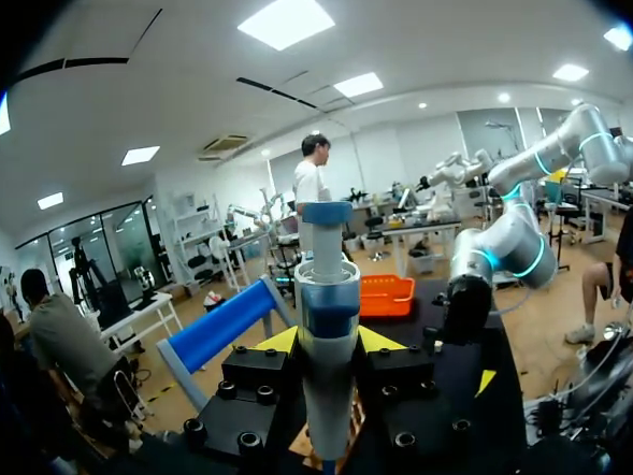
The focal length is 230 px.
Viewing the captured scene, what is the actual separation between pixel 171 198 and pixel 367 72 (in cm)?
425.5

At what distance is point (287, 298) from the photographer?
110.47 inches

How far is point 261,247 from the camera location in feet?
16.005

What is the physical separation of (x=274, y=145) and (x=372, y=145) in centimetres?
226.3

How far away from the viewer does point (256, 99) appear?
252.8 centimetres

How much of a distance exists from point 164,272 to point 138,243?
40.74 inches

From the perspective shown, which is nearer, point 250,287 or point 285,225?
point 250,287

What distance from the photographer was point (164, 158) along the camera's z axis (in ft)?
10.977

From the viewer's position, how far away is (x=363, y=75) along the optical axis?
2343 mm

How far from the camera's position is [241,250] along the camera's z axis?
5.255 m

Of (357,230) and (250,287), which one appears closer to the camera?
(250,287)

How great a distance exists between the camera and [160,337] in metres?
2.257

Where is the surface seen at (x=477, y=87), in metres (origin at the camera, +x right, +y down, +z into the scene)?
(2.593, -2.502, 2.421)

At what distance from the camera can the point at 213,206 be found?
4.960m

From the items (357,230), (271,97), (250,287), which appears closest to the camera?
(250,287)

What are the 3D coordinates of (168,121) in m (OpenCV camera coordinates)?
(-1.912, -1.485, 2.193)

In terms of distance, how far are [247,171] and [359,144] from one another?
3054 millimetres
